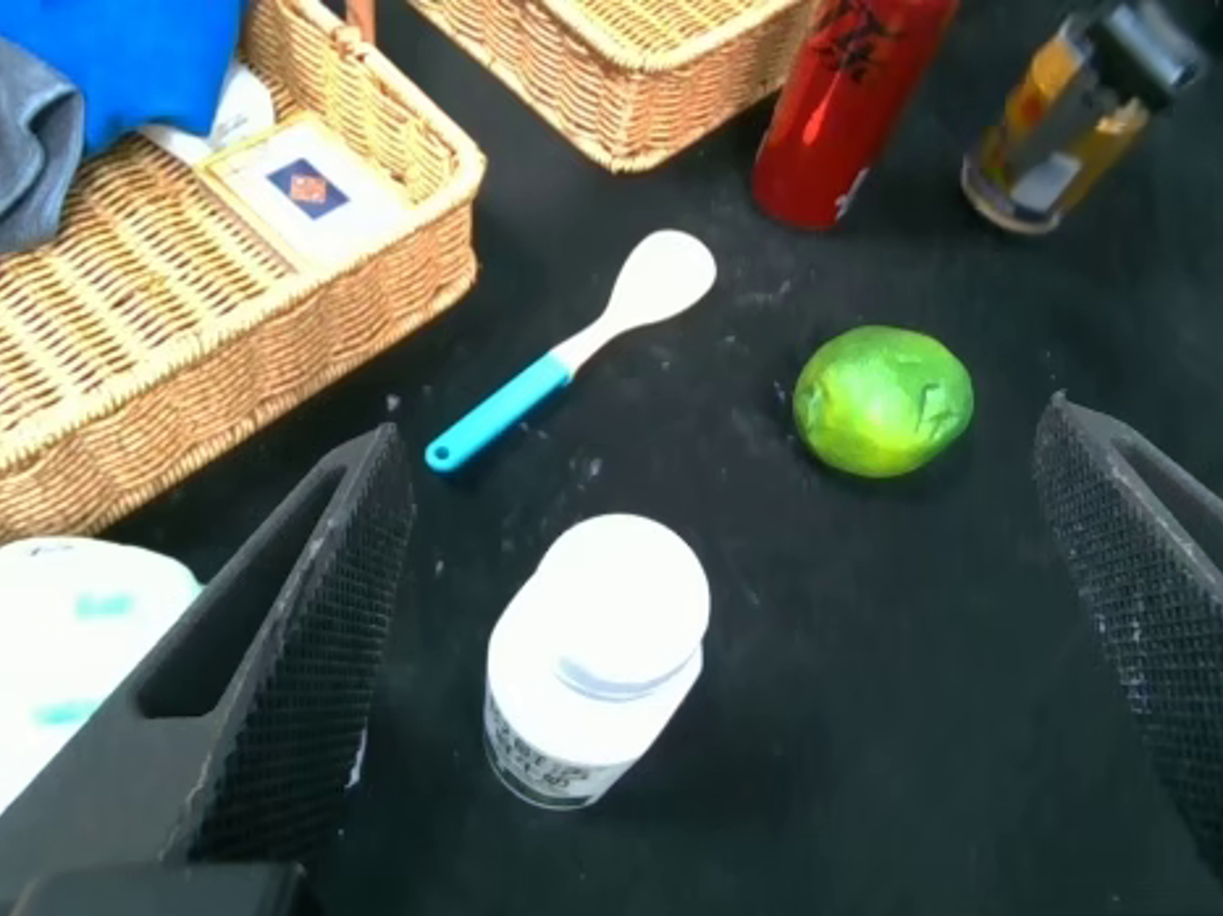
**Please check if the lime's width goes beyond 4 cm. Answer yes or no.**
Yes.

